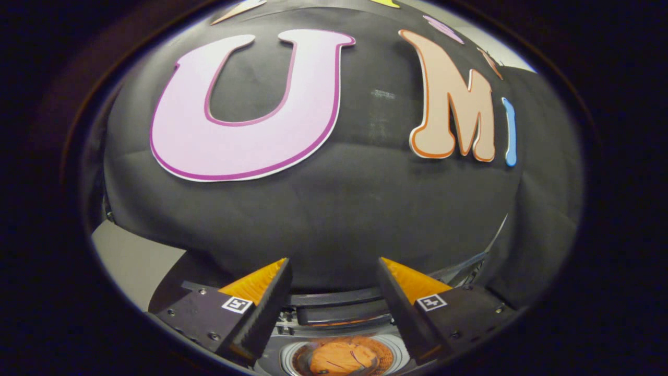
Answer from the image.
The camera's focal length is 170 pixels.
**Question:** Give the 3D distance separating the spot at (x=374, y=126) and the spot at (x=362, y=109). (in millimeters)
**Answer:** 39

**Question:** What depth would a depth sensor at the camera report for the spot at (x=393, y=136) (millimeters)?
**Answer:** 279

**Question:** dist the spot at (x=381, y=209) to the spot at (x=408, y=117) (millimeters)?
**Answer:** 208

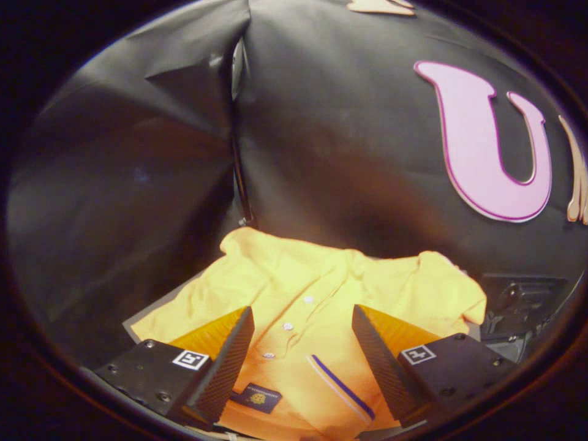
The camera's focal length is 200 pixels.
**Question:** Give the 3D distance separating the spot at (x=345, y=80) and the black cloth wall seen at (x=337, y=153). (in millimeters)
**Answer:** 176

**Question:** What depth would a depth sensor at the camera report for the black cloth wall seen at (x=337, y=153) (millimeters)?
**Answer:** 355

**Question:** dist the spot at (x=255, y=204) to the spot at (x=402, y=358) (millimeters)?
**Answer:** 483

